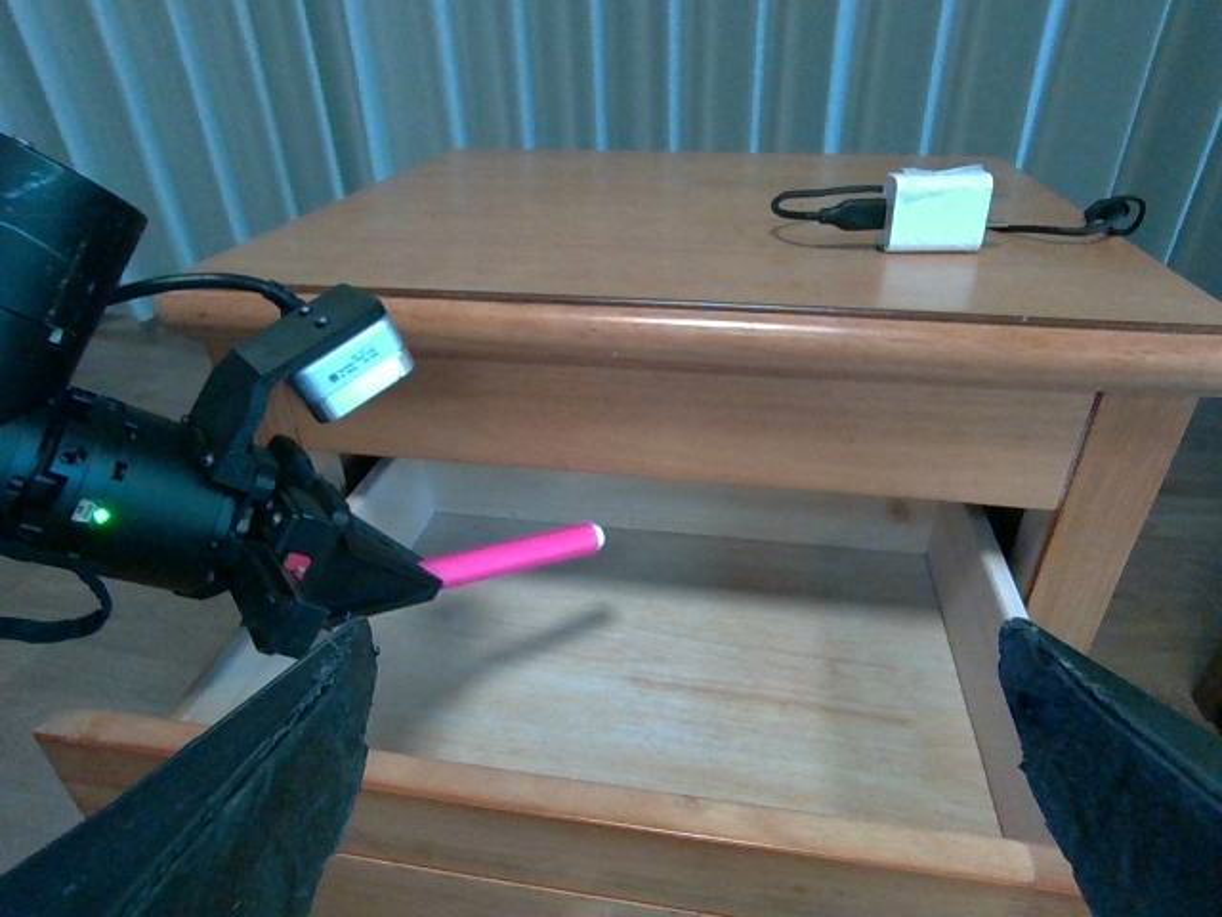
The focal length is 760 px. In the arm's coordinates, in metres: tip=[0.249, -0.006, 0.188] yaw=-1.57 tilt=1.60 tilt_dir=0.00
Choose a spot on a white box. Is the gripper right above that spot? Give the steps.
White box: at (936, 209)
Spot straight below the gripper: below the image
Offset right in the image ≈ 0.149 m
Offset up in the image ≈ 0.305 m
Image right, in the arm's axes = (cos(yaw), sin(yaw)) = (cos(-1.57), sin(-1.57)) = (0.001, -1.000)
Image up, in the arm's axes = (-sin(yaw), cos(yaw)) = (1.000, 0.001)
Move = offset right × image right + offset up × image up = 0.149 × (0.001, -1.000) + 0.305 × (1.000, 0.001) = (0.305, -0.149) m
Goal = tip + move = (0.249, -0.006) + (0.305, -0.149) = (0.554, -0.155) m
Length of the move = √(0.305² + (-0.149)²) = 0.339 m
Lined up (within 0.02 m)? 0.339 ≥ 0.02, so no
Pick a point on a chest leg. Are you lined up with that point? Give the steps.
Chest leg: at (1127, 497)
Spot straight below the gripper: below the image
Offset right in the image ≈ 0.217 m
Offset up in the image ≈ 0.210 m
Image right, in the arm's axes = (cos(yaw), sin(yaw)) = (cos(-1.57), sin(-1.57)) = (0.001, -1.000)
Image up, in the arm's axes = (-sin(yaw), cos(yaw)) = (1.000, 0.001)
Move = offset right × image right + offset up × image up = 0.217 × (0.001, -1.000) + 0.210 × (1.000, 0.001) = (0.210, -0.217) m
Goal = tip + move = (0.249, -0.006) + (0.210, -0.217) = (0.459, -0.223) m
Length of the move = √(0.210² + (-0.217)²) = 0.302 m
Lined up (within 0.02 m)? 0.302 ≥ 0.02, so no
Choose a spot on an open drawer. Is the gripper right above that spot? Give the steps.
Open drawer: at (688, 669)
Spot straight below the gripper: below the image
Offset right in the image ≈ 0.026 m
Offset up in the image ≈ 0.232 m
Image right, in the arm's axes = (cos(yaw), sin(yaw)) = (cos(-1.57), sin(-1.57)) = (0.001, -1.000)
Image up, in the arm's axes = (-sin(yaw), cos(yaw)) = (1.000, 0.001)
Move = offset right × image right + offset up × image up = 0.026 × (0.001, -1.000) + 0.232 × (1.000, 0.001) = (0.232, -0.026) m
Goal = tip + move = (0.249, -0.006) + (0.232, -0.026) = (0.481, -0.032) m
Length of the move = √(0.232² + (-0.026)²) = 0.233 m
Lined up (within 0.02 m)? 0.233 ≥ 0.02, so no
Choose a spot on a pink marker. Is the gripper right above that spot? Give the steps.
Pink marker: at (512, 554)
Spot straight below the gripper: below the image
Offset right in the image ≈ -0.058 m
Offset up in the image ≈ 0.212 m
Image right, in the arm's axes = (cos(yaw), sin(yaw)) = (cos(-1.57), sin(-1.57)) = (0.001, -1.000)
Image up, in the arm's axes = (-sin(yaw), cos(yaw)) = (1.000, 0.001)
Move = offset right × image right + offset up × image up = -0.058 × (0.001, -1.000) + 0.212 × (1.000, 0.001) = (0.212, 0.058) m
Goal = tip + move = (0.249, -0.006) + (0.212, 0.058) = (0.461, 0.052) m
Length of the move = √(0.212² + 0.058²) = 0.220 m
Lined up (within 0.02 m)? 0.220 ≥ 0.02, so no
